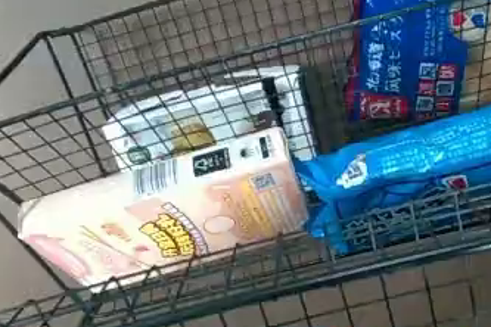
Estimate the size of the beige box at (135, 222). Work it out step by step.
Physical size ~ 15.4 cm
Opposite edges: (37, 251), (295, 176)
Size in the image = sqrt((295 - 37)**2 + (251 - 176)**2) = 269 px
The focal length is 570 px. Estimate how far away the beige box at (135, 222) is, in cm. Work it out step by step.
Depth = focal length * physical size / size in the image = 570 * 15.4 / 269 = 32.6 cm
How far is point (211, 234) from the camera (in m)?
0.346
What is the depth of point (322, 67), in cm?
48.5
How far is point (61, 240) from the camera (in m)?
0.322
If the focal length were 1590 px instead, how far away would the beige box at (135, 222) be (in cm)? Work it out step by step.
Depth = focal length * physical size / size in the image = 1590 * 15.4 / 269 = 91.0 cm
